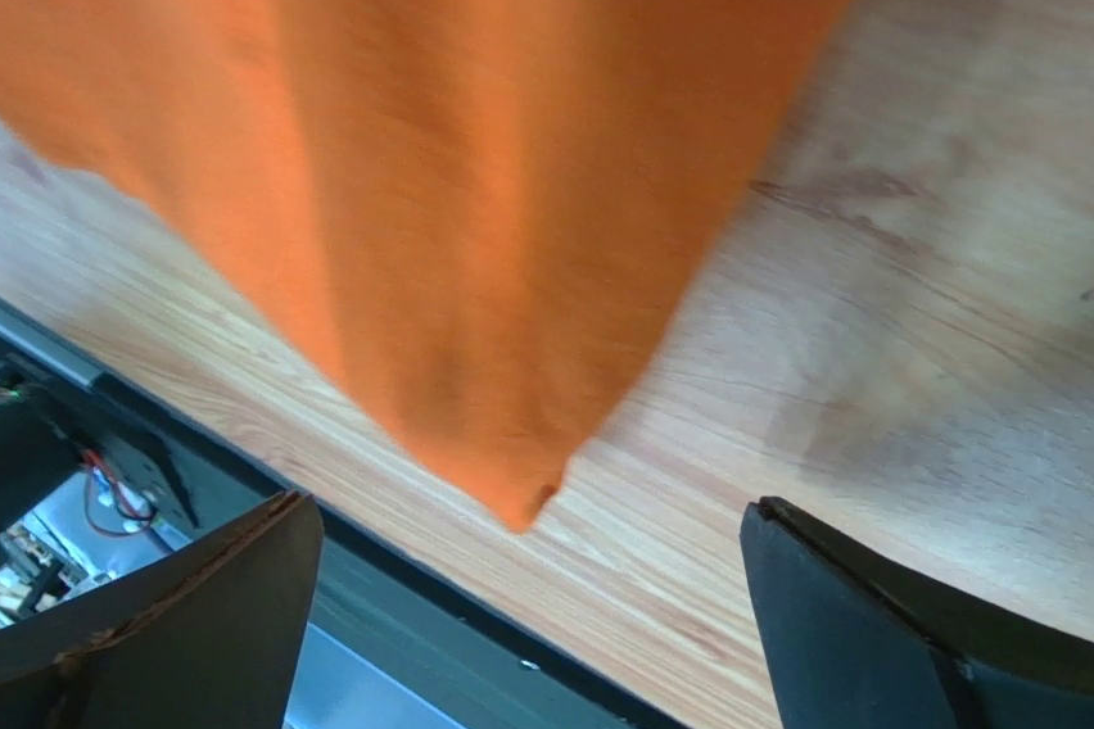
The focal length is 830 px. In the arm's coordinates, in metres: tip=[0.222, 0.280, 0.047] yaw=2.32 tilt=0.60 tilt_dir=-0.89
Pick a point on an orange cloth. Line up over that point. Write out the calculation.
Orange cloth: at (446, 135)
Where the gripper would land: (603, 413)
Offset right in the picture ≈ -0.032 m
Offset up in the picture ≈ 0.052 m
Picture right, in the arm's axes = (cos(yaw), sin(yaw)) = (cos(2.32), sin(2.32)) = (-0.681, 0.732)
Picture up, in the arm's axes = (-sin(yaw), cos(yaw)) = (-0.732, -0.681)
Move = offset right × picture right + offset up × picture up = -0.032 × (-0.681, 0.732) + 0.052 × (-0.732, -0.681) = (-0.016, -0.059) m
Target = tip + move = (0.222, 0.280) + (-0.016, -0.059) = (0.206, 0.221) m
Distance to move = √((-0.016)² + (-0.059)²) = 0.061 m
Lined up to begin with (within 0.02 m)? 0.061 ≥ 0.02, so no
